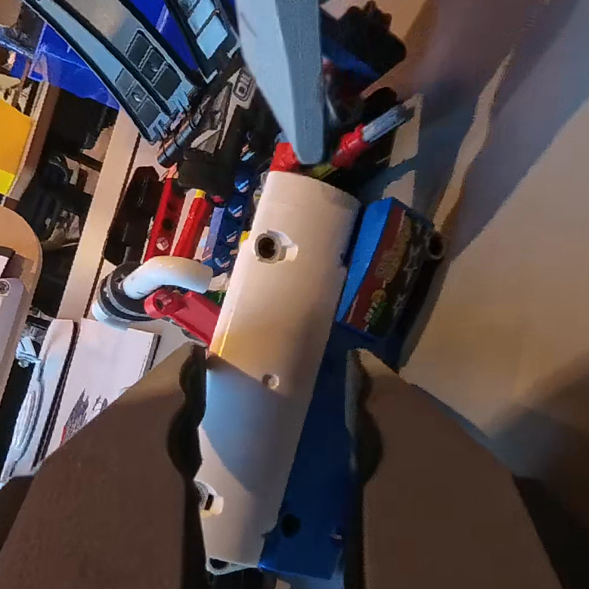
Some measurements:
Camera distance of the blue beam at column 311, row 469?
approx. 0.150 m
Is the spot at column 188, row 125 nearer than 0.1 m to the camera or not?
no
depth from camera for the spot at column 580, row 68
approx. 0.156 m
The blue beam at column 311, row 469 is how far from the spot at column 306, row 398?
approx. 0.019 m
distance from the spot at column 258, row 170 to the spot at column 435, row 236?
approx. 0.068 m
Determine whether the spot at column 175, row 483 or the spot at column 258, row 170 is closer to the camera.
the spot at column 175, row 483
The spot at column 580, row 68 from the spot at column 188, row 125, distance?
approx. 0.126 m
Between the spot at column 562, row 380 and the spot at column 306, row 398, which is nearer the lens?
the spot at column 562, row 380
